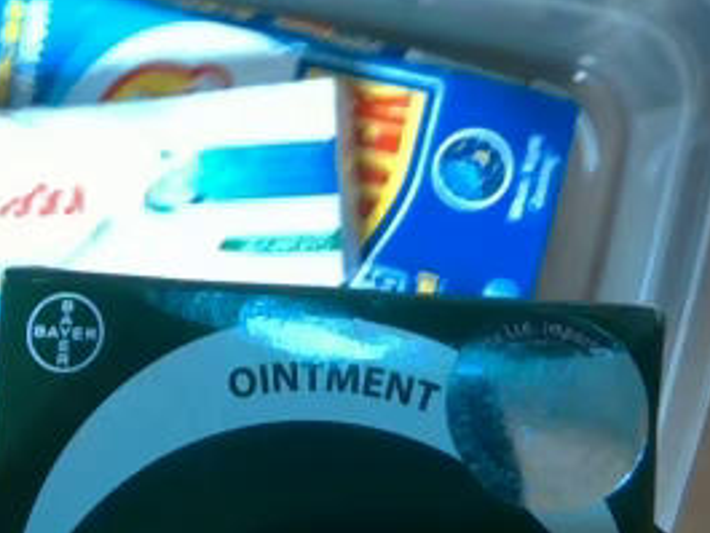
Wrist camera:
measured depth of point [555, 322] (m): 0.079
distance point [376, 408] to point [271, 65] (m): 0.178
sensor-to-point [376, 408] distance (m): 0.078
